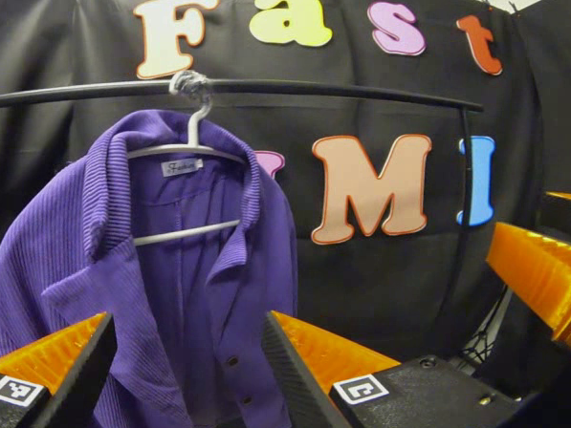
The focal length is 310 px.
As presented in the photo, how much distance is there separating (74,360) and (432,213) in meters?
0.852

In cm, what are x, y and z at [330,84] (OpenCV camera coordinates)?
(6.1, -16.4, 32.4)

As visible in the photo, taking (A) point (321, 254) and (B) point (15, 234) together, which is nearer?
(B) point (15, 234)

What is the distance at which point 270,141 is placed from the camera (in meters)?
0.703

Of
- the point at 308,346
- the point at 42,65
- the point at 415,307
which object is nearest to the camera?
the point at 308,346

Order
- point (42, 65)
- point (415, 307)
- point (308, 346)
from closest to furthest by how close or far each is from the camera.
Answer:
point (308, 346), point (42, 65), point (415, 307)

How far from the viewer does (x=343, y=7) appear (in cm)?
69.1

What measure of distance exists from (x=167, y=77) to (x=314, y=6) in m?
0.489

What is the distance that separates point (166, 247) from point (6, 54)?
0.715 metres

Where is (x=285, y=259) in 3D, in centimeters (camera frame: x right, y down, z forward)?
(0.2, 6.4, 37.9)

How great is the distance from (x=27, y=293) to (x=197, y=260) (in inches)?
7.59

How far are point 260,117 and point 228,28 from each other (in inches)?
12.45

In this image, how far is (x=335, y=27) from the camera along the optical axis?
69.5 cm

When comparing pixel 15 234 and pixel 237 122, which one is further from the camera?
pixel 237 122

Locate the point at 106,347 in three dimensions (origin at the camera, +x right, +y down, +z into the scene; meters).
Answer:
(-0.073, 0.072, 0.109)

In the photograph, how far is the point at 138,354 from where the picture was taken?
16.7cm

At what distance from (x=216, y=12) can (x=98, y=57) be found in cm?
38.7

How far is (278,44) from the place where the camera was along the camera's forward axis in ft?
2.261

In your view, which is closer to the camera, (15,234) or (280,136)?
(15,234)

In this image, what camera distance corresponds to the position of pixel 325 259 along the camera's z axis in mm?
760

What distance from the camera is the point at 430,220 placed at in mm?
783

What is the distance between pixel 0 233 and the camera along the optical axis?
1.503ft

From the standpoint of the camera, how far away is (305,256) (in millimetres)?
751
